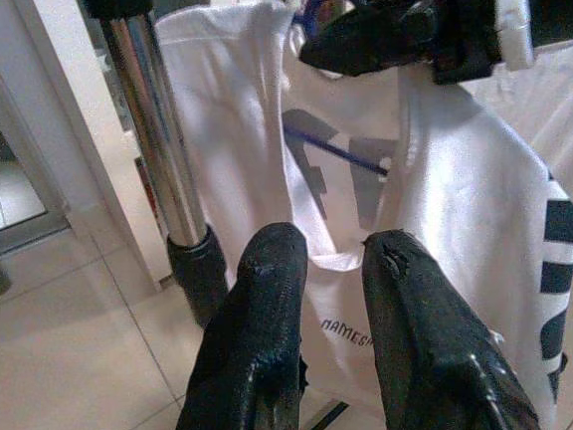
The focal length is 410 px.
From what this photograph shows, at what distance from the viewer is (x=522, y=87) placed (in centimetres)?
42.1

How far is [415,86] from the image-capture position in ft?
0.726

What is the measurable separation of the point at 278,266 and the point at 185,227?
13.6 cm

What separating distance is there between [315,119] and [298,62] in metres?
0.042

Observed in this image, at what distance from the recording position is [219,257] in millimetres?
229

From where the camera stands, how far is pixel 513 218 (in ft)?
0.777

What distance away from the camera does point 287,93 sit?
10.71 inches

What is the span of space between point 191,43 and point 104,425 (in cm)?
87.8

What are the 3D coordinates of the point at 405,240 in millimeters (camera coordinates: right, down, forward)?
(24, 5, 83)

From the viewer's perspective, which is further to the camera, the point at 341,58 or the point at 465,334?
the point at 341,58

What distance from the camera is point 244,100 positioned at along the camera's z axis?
0.291m

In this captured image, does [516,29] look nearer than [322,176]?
Yes

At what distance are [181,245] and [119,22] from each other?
0.111 metres

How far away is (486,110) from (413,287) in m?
0.194

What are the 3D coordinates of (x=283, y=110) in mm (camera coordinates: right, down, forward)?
(-2, -73, 284)

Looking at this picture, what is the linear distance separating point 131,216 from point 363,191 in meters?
0.745

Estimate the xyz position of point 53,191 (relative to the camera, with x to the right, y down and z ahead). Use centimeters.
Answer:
(-67.8, -6.8, 118.9)

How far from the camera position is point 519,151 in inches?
8.72

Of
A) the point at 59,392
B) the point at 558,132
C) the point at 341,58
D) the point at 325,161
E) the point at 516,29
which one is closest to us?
the point at 516,29

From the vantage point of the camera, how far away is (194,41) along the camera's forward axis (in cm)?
28.6

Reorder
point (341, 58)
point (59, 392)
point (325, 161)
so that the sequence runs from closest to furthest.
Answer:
point (341, 58) → point (325, 161) → point (59, 392)

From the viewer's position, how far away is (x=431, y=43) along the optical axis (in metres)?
0.183
